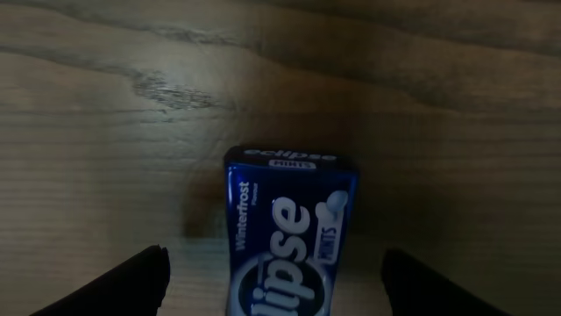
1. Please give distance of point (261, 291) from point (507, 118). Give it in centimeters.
~9.9 cm
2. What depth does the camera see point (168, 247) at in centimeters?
11.0 cm from the camera.
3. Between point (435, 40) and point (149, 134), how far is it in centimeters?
My estimate is 9.8 cm.
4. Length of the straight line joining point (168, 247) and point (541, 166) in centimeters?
It's about 13.8 cm.
